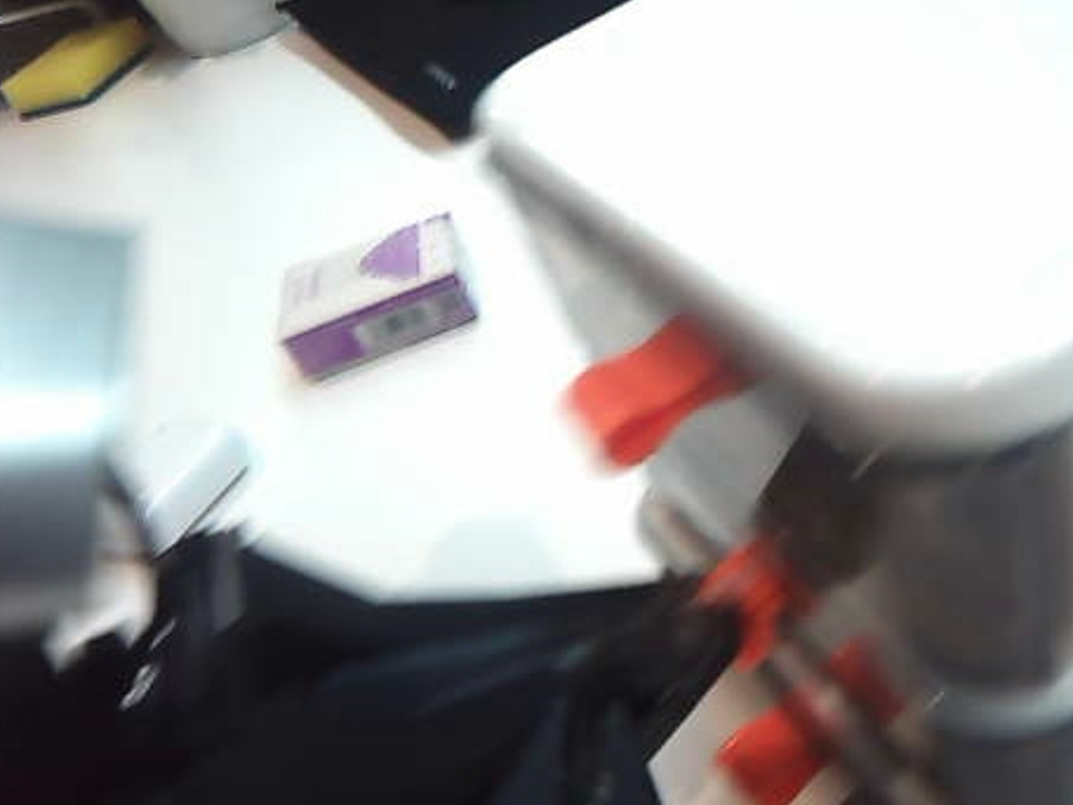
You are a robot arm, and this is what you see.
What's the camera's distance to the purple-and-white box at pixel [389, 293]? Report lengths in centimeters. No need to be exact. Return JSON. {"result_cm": 42}
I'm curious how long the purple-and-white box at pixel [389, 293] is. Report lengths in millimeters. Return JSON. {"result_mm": 75}
